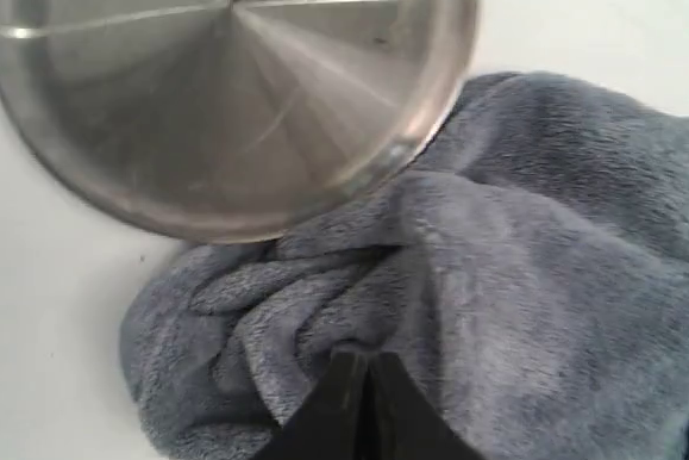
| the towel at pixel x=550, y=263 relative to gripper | 6.6 centimetres to the right / 0.1 centimetres up / 9.0 centimetres forward |
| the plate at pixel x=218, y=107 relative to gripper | 7.2 centimetres to the left / 4.2 centimetres up / 21.6 centimetres forward |
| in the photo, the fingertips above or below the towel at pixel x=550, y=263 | below |
